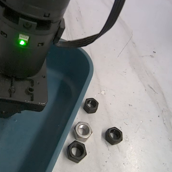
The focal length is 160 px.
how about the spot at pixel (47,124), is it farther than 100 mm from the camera yes
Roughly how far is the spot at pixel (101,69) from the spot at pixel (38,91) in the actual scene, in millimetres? 202 mm
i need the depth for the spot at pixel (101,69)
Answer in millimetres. 328 mm
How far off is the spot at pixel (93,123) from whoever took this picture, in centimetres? 25.6 cm
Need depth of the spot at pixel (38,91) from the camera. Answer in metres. 0.140 m
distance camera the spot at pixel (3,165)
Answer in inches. 7.1 in
